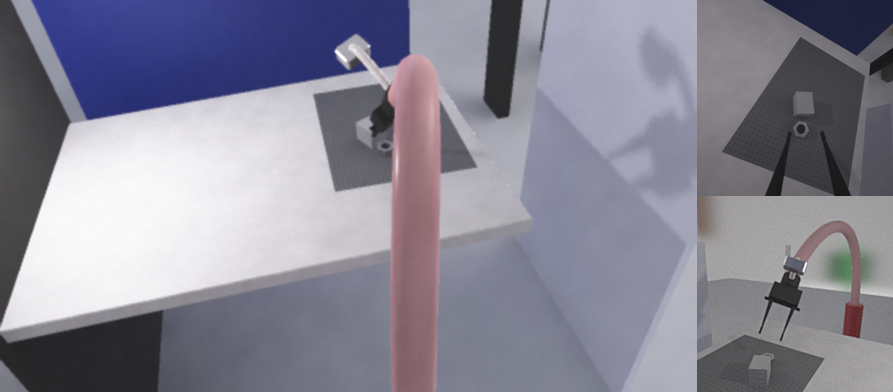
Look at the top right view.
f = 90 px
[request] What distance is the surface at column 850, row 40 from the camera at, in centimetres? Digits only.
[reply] 46.1
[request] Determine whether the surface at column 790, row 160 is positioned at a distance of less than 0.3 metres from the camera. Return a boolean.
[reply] true
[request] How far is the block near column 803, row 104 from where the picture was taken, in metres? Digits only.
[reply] 0.201
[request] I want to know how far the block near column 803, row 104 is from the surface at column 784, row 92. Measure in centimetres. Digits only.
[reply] 6.8
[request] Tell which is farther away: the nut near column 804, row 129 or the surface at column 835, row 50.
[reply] surface at column 835, row 50
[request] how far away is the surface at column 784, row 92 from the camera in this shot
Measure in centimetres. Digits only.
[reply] 24.3
